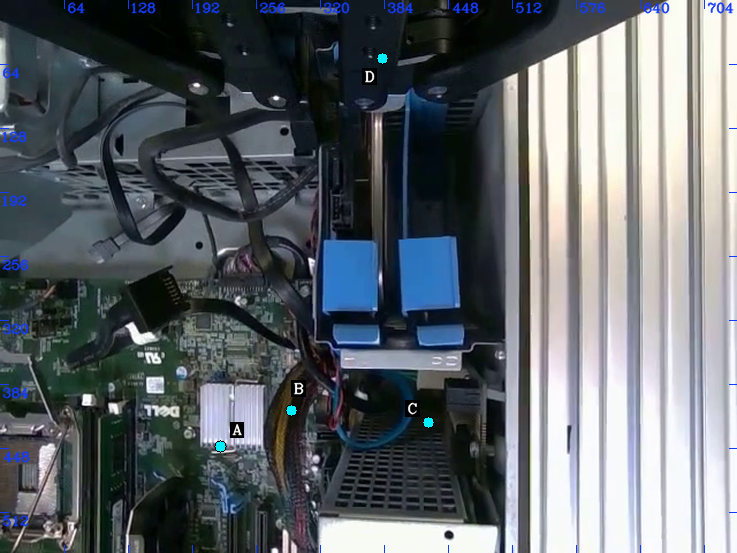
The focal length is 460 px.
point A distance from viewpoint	30.2cm
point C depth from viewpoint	24.6cm
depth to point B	23.2cm
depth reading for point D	9.2cm
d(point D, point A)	28.3cm
